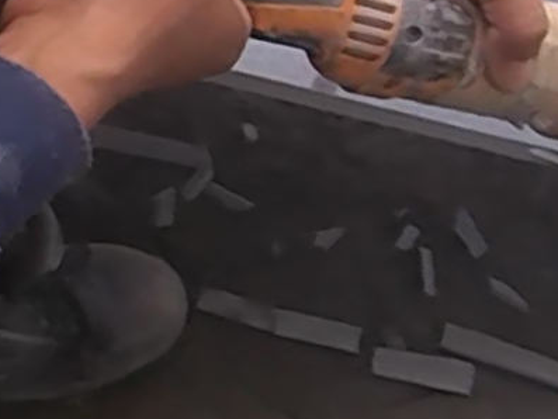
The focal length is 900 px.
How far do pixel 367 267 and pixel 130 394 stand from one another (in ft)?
0.70

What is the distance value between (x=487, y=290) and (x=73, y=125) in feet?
1.68

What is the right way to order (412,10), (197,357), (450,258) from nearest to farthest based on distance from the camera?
1. (412,10)
2. (197,357)
3. (450,258)

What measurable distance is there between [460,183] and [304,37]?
1.335 feet

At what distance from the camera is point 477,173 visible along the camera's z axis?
0.82 m

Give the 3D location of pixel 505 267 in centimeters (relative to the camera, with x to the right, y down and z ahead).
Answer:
(18.5, 4.8, 76.8)

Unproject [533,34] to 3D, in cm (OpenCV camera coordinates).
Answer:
(11.6, -8.1, 43.2)

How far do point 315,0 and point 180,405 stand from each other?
1.193 ft

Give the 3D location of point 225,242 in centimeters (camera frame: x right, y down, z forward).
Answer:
(-4.4, 2.7, 73.6)

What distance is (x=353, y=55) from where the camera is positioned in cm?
43.0

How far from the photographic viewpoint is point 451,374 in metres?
0.71

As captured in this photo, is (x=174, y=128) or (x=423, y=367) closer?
(x=423, y=367)

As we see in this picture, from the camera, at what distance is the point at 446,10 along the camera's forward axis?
17.22 inches

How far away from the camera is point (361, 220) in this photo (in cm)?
76.4

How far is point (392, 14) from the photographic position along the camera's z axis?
1.390ft

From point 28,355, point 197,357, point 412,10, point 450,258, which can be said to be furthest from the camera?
point 450,258

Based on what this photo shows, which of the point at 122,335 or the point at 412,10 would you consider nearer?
the point at 412,10

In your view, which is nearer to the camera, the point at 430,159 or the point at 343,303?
the point at 343,303

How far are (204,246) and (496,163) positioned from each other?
0.28 metres

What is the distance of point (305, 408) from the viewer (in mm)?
683

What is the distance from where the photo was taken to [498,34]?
17.12 inches

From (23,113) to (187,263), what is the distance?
1.403 feet

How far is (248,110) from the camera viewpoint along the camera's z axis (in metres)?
0.80
